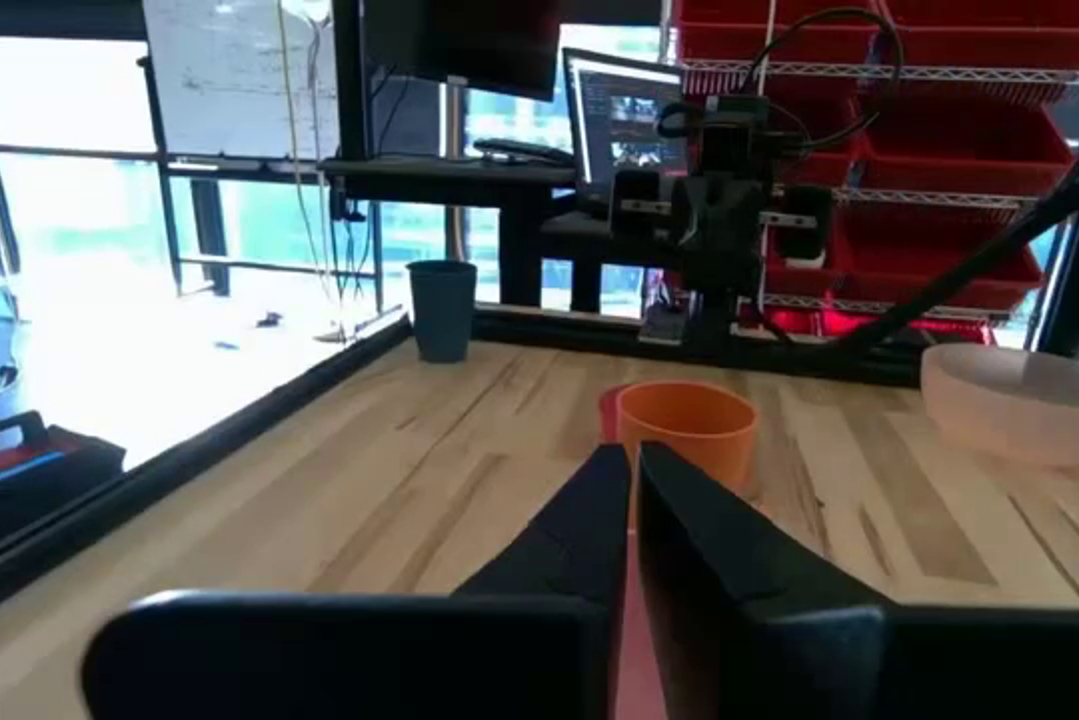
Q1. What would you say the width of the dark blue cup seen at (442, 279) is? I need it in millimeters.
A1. about 64mm

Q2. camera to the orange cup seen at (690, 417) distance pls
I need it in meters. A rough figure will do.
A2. about 0.47m

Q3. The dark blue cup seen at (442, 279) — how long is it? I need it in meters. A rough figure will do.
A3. about 0.11m

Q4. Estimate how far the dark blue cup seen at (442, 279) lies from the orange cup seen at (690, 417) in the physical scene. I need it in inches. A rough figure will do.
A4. about 13in

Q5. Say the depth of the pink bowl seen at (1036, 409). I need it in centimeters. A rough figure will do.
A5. about 52cm

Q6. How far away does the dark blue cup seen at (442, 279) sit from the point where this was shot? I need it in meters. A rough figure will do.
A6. about 0.68m

